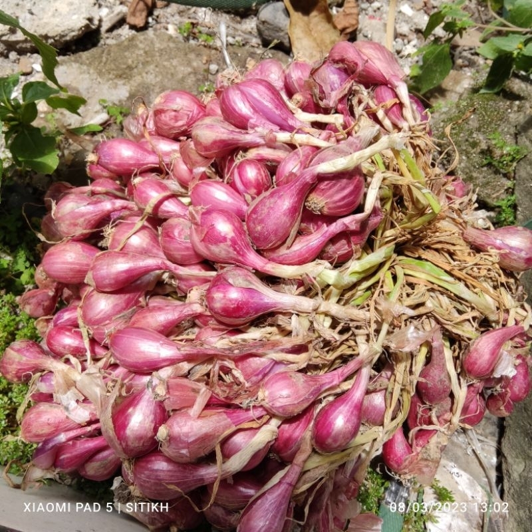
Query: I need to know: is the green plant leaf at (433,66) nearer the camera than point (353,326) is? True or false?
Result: false
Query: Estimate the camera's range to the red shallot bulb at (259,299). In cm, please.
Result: Its depth is about 37.4 centimeters.
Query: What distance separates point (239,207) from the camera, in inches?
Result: I'd estimate 15.5 inches.
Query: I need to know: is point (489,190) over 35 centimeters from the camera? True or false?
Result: true
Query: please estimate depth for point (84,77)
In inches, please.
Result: The depth is 22.7 inches.
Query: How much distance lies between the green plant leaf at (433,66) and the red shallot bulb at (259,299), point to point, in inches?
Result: About 11.2 inches.
